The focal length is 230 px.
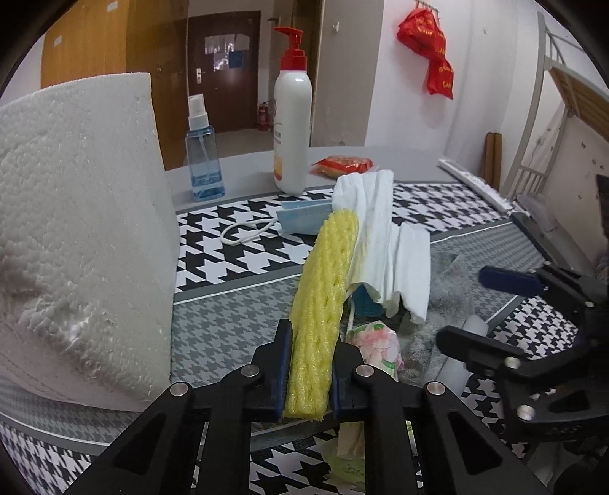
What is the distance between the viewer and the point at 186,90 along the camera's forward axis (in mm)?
2296

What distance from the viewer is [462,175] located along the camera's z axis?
36.7 cm

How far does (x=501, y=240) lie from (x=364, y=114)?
121.4 centimetres

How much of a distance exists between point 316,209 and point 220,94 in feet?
11.876

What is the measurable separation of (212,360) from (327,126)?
1825 mm

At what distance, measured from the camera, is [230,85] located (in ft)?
8.314

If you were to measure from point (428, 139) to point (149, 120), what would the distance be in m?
1.707

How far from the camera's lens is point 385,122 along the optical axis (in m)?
1.134

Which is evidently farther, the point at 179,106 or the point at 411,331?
the point at 179,106

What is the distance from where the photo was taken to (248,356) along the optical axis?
136mm

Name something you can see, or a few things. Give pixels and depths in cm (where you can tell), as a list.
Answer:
- yellow foam net (324,305)
- checked table cover (236,248): 20.4 cm
- flowery tissue pack (377,343): 10.8 cm
- spray bottle (204,160): 22.9 cm
- pump bottle (291,122): 20.7 cm
- blue face mask (305,217): 20.5 cm

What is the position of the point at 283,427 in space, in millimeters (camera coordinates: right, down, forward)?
(-13, 90, 107)

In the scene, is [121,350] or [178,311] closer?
[121,350]

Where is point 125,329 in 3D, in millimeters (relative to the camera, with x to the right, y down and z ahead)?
(-81, 29, 79)

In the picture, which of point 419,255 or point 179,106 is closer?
point 419,255

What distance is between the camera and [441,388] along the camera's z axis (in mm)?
63

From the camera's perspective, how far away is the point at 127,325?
3.23 inches

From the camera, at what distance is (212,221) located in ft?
0.753
